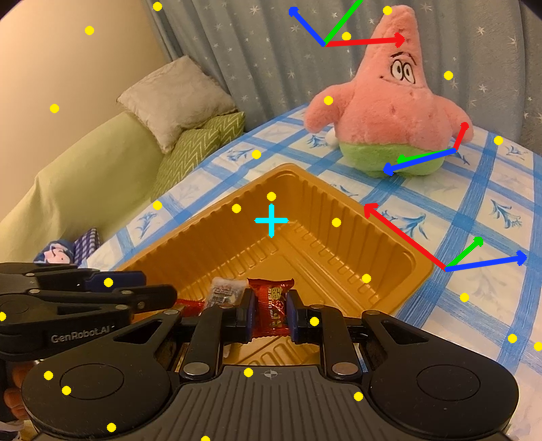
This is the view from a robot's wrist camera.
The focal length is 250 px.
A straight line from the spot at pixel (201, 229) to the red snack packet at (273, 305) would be 17.7 cm long.
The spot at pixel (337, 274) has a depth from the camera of 25.5 cm.
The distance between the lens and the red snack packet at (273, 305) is 12.9 cm.
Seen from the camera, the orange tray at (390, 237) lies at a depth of 19.4 cm.
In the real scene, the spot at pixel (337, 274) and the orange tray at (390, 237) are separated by 7.8 cm, point to point.
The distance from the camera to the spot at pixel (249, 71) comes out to 90.8 cm.
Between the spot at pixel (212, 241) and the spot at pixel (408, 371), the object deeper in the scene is the spot at pixel (212, 241).
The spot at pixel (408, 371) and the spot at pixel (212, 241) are 26.3 cm apart.
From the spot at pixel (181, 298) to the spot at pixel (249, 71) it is 99.8 cm.
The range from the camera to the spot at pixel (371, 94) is 25.0 cm.
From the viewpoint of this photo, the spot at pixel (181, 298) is 26.4 cm away.
